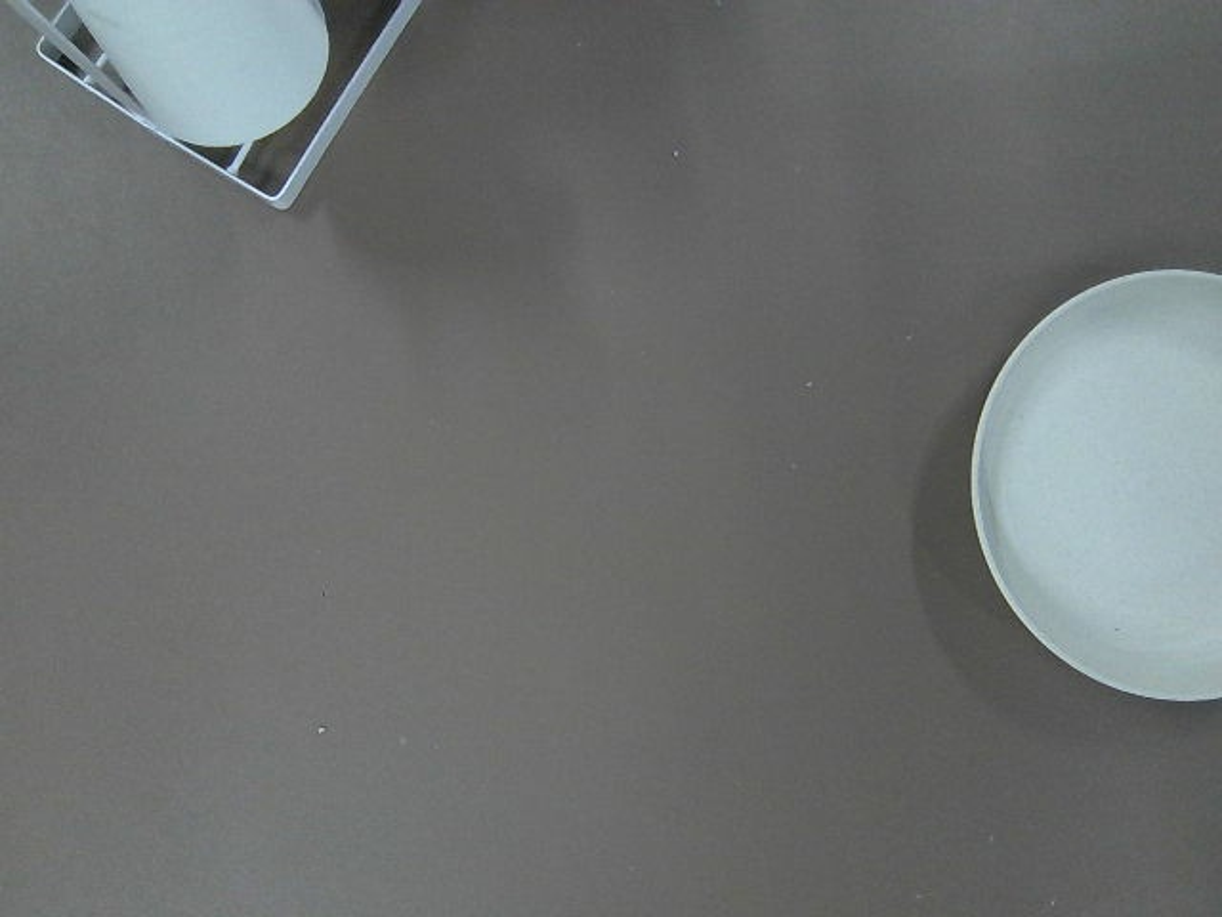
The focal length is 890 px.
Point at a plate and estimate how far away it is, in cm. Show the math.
Pixel: (1096, 457)
Edges: (1096, 287), (1096, 679)
Apparent span = 679 - 287 = 392 px
Physical span ~ 18.1 cm
Distance from the camera = focal length * physical span / apparent span = 890 * 18.1 / 392 = 41.1 cm
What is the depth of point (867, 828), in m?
0.417
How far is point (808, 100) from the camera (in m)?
0.431
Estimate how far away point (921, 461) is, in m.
0.427
